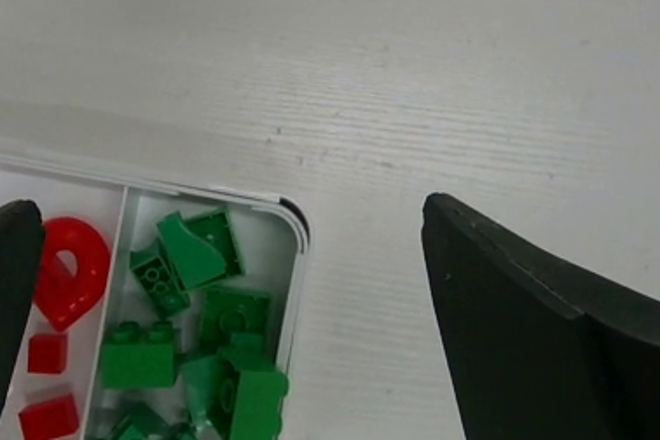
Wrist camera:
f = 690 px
Would a 7 centimetres gap between the fingers be too small for the green block at (137, 355)? Write 1 for yes and 0 for no.

0

what's the camera-frame offset from the green block at (137, 355) to the red plastic flower-printed brick at (48, 419) (left/right, up/down, forward/back)? Use centimeters.

left: 5, down: 4, forward: 2

